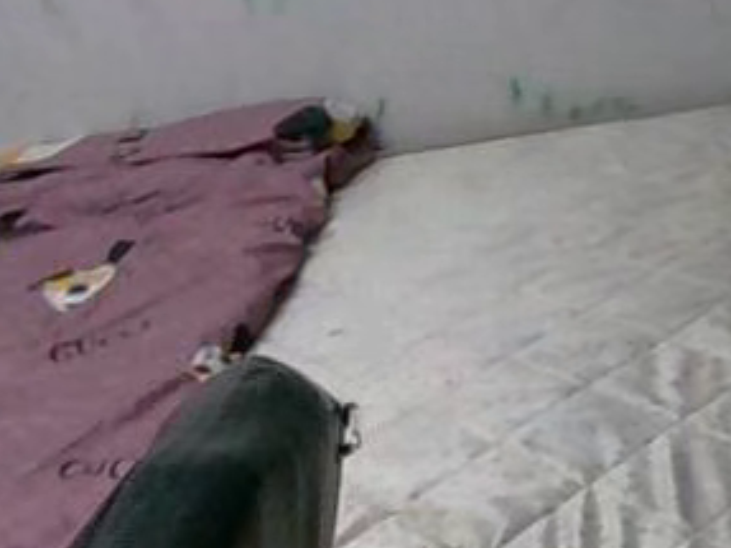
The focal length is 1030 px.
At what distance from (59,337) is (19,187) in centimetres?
42.1

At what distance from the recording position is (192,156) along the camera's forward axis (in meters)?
1.387

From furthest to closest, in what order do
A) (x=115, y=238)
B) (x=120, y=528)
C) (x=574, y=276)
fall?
(x=115, y=238)
(x=574, y=276)
(x=120, y=528)

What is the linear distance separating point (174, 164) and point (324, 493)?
1318mm

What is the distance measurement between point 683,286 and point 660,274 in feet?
0.113

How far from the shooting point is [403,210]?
123.2cm

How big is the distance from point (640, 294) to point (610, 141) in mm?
420

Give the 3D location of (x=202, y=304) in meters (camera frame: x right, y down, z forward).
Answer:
(-0.154, 0.032, 1.052)

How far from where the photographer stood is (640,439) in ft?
2.350

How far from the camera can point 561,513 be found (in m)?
0.668

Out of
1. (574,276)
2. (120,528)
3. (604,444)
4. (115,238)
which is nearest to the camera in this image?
(120,528)

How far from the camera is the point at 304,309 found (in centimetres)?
105.5

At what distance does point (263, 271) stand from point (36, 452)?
12.11 inches

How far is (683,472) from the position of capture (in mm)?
669

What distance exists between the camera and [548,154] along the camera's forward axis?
4.209ft

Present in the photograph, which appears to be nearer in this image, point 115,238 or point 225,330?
point 225,330

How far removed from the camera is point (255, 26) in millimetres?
1417

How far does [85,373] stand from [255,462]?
0.948 m

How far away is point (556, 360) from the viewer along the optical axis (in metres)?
0.844

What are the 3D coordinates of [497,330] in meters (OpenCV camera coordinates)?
(0.120, 0.050, 0.914)

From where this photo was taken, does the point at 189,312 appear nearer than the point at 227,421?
No

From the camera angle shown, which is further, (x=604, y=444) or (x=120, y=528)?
(x=604, y=444)

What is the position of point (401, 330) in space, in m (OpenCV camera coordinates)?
(0.036, 0.052, 0.963)
